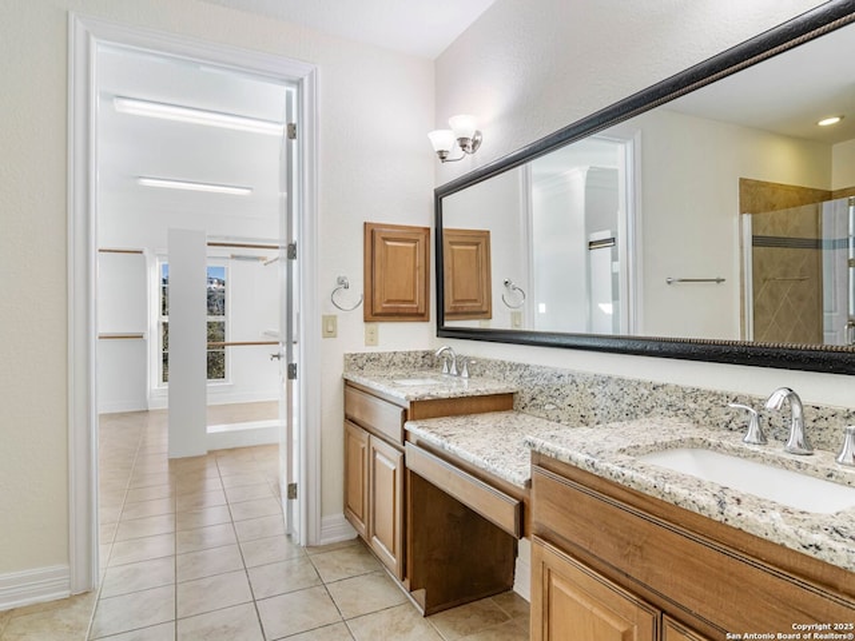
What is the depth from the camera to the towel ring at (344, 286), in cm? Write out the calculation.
Opposite edges: (345, 275), (345, 311)
Physical span across the view: about 19.3 cm
Apparent span = 311 - 275 = 36 px
Focal length: about 500 px
Depth = focal length * physical span / apparent span = 500 * 19.3 / 36 = 268.1 cm
